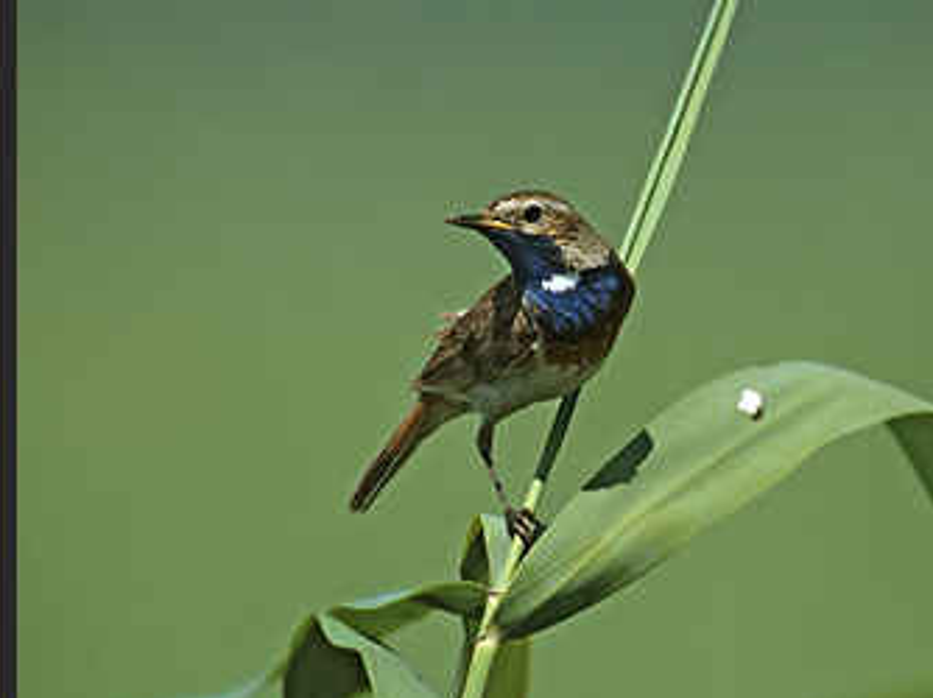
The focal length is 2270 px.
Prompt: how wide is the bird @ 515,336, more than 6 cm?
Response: nope

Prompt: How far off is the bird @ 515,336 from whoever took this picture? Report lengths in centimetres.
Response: about 71.6 cm

